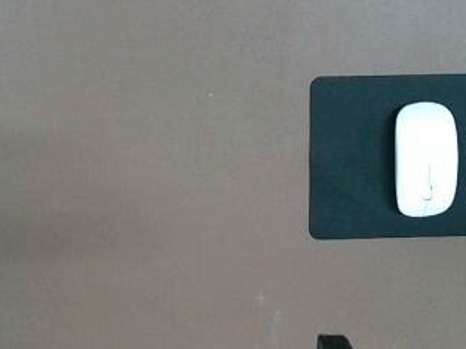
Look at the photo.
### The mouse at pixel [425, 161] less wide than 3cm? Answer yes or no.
No.

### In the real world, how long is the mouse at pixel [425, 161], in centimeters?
10.9cm.

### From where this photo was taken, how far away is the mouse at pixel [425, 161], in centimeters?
54.3cm.

